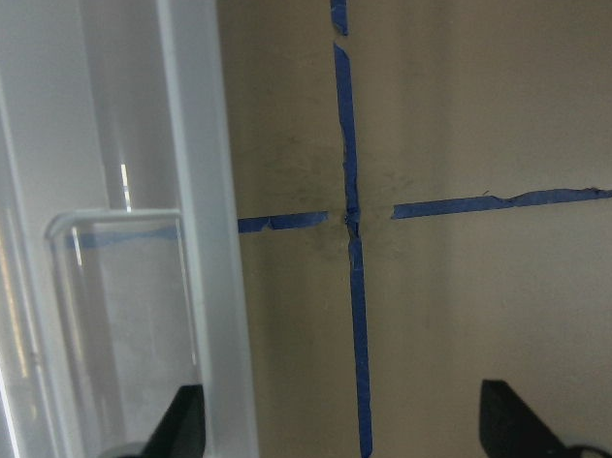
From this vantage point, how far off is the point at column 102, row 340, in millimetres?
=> 321 millimetres.
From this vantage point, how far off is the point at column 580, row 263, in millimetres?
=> 331 millimetres.
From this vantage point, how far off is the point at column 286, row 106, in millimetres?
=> 297 millimetres.
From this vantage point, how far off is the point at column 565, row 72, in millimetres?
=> 303 millimetres.
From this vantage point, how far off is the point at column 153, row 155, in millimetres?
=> 299 millimetres.
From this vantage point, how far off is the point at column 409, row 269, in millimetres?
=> 324 millimetres.
